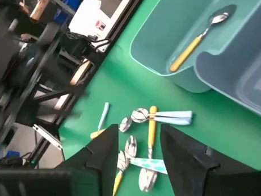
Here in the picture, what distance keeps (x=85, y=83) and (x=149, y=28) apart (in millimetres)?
411

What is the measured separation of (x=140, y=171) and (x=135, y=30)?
1.573 feet

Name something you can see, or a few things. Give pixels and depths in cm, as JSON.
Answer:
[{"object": "teal bin", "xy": [166, 58], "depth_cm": 46.4}, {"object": "green mat", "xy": [256, 137], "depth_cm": 28.5}]

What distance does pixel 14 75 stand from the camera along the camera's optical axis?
21.7cm

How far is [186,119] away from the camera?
37.0cm

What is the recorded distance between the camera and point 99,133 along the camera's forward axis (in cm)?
56.4

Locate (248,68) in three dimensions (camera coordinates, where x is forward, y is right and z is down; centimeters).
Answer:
(32.3, 20.2, -5.0)

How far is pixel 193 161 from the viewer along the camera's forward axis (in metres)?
0.067

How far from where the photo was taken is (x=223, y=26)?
0.404 m

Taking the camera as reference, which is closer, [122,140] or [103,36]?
[122,140]

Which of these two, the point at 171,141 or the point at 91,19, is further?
the point at 91,19

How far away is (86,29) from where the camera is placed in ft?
7.147

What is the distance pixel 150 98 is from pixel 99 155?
16.23 inches

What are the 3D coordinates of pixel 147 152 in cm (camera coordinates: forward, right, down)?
(41.1, 3.8, 12.2)

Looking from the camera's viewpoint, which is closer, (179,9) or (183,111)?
(183,111)

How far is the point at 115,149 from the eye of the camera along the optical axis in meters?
0.085

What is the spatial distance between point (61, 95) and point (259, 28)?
0.670m

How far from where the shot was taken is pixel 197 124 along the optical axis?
0.359 meters
